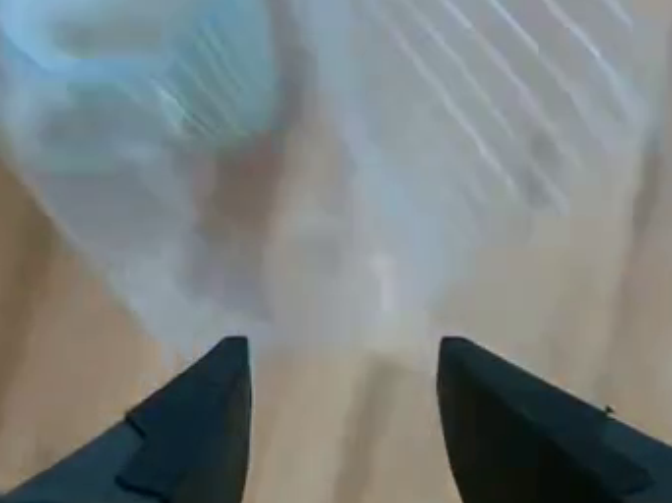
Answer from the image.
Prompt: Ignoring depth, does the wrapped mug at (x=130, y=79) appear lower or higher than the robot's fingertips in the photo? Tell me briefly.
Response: In the photo, the wrapped mug at (x=130, y=79) appears higher than the robot's fingertips.

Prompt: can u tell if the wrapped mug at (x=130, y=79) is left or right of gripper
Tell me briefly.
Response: Left!

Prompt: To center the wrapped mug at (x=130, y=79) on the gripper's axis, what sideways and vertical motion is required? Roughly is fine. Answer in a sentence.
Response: Move the gripper 91 mm to the left and 33 mm up.

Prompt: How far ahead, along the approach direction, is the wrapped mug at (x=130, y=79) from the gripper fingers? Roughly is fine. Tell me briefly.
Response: Close to 229 mm.

